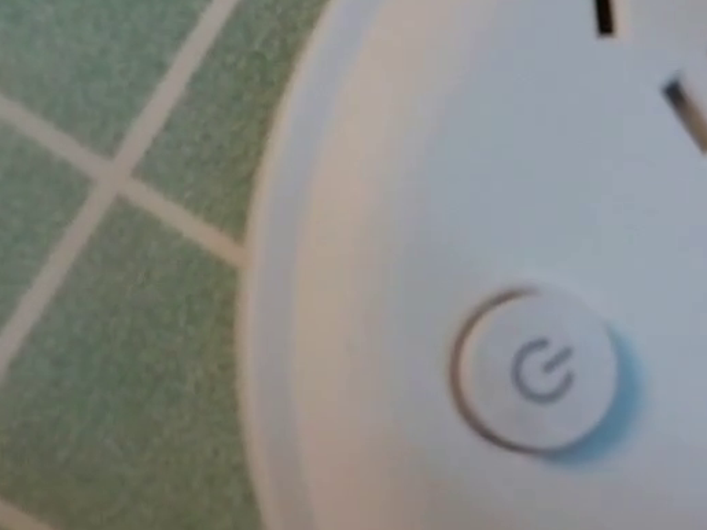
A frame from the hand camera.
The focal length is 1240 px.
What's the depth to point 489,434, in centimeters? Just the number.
11.4
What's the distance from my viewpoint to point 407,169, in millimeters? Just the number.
116
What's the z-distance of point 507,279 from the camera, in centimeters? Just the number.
11.5
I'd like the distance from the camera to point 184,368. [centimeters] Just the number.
14.3
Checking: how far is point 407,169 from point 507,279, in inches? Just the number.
0.5
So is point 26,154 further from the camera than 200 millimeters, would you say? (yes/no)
no
